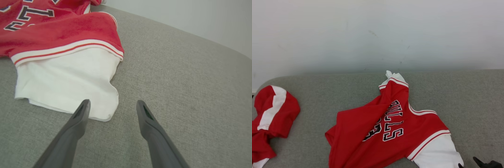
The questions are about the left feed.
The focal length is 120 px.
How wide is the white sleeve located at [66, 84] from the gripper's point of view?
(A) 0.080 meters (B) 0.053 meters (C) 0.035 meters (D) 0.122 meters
A
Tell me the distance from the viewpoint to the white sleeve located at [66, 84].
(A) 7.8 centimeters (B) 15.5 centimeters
B
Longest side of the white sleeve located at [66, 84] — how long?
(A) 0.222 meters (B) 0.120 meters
B
